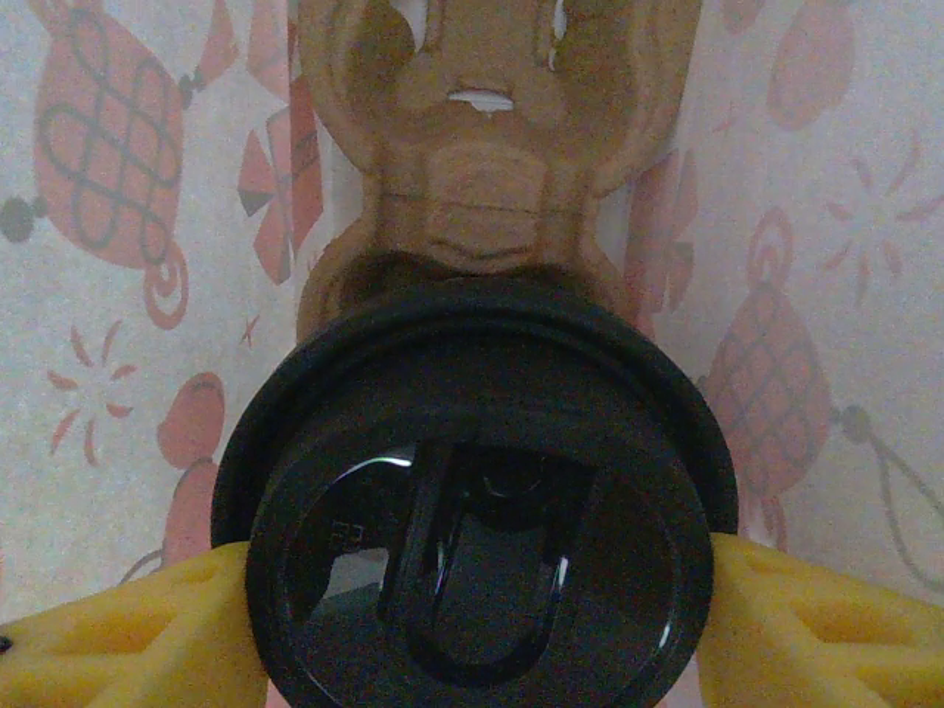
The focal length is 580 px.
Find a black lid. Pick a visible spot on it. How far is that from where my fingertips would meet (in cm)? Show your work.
Where the fingertips would meet: at (480, 572), depth ~ 9.3 cm
Black lid: at (483, 443), depth ~ 7.2 cm
Forward = object depth - fingertip depth = 7.2 - 9.3 = -2.1 cm
Right of the fingertips ~ 0.0 cm
Down from the fingertips ~ -2.4 cm
Distance = sqrt(forward**2 + right**2 + down**2) = sqrt((-2.1)**2 + 0.0**2 + (-2.4)**2) = 3.2 cm
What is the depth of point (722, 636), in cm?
8.0
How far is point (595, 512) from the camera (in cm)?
7.9
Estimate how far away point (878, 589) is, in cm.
7.1
